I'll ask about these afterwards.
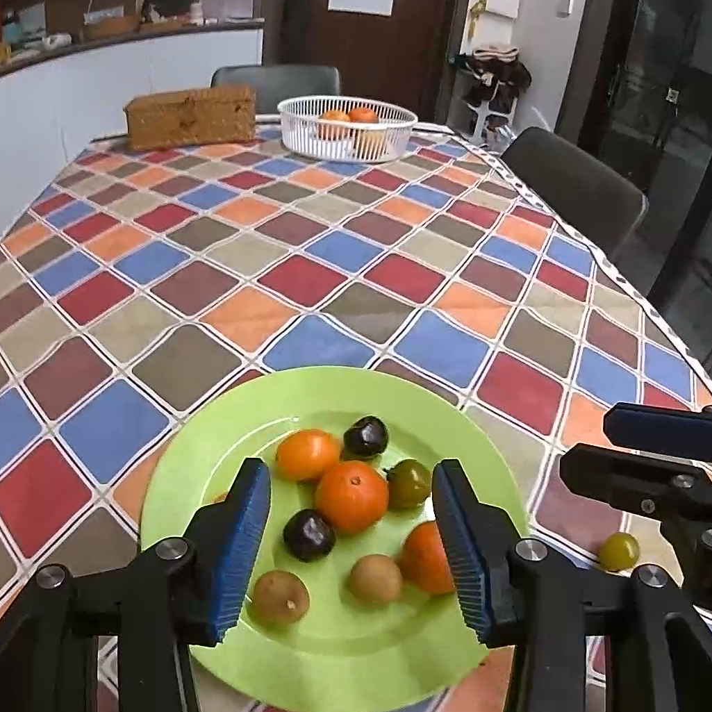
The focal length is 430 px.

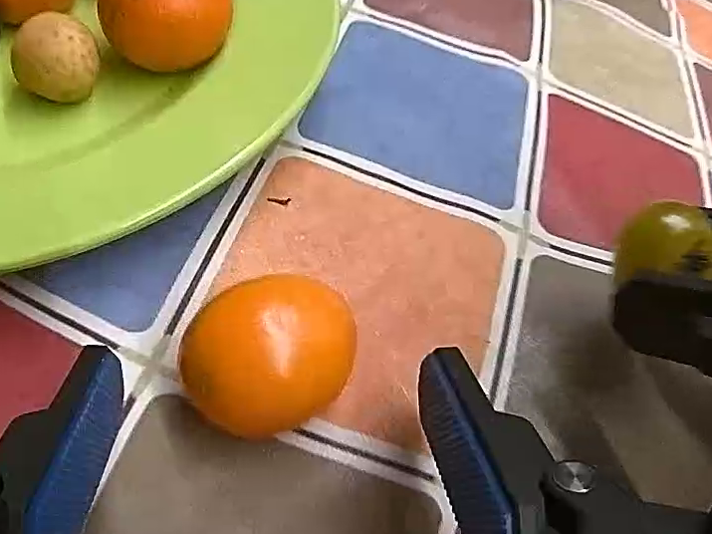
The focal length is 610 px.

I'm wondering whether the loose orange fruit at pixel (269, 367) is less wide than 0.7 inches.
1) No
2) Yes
1) No
